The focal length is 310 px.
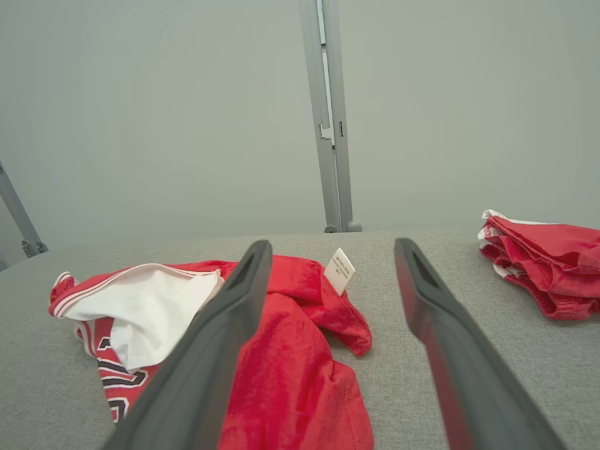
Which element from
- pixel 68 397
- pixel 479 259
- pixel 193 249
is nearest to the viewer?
pixel 68 397

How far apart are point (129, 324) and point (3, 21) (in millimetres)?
860

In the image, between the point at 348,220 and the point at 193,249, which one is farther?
the point at 348,220

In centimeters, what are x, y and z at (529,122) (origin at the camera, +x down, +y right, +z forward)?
(-19.3, 43.0, 54.0)

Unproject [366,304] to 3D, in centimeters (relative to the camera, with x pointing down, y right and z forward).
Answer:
(8.2, 6.9, 31.5)

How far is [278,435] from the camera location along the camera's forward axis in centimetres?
18.2

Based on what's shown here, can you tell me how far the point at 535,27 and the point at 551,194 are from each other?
31.4 cm

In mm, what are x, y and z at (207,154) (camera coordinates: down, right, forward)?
(-167, -217, 736)

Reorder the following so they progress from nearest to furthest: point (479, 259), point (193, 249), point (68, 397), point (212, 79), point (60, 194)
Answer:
point (68, 397), point (479, 259), point (193, 249), point (212, 79), point (60, 194)

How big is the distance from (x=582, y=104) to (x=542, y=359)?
531 millimetres

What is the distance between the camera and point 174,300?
29.1cm

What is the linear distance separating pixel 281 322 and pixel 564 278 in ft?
0.798

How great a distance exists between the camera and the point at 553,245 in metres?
0.282

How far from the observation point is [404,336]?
0.270 meters

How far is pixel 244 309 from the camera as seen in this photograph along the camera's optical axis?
0.278ft

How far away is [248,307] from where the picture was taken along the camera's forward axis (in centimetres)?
8.6

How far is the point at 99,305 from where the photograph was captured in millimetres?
279

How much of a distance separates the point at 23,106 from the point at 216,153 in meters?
0.516

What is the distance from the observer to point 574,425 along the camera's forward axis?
18.5 centimetres

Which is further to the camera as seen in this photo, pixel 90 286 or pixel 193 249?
pixel 193 249

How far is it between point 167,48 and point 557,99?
76.3 cm

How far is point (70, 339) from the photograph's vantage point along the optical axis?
338 mm
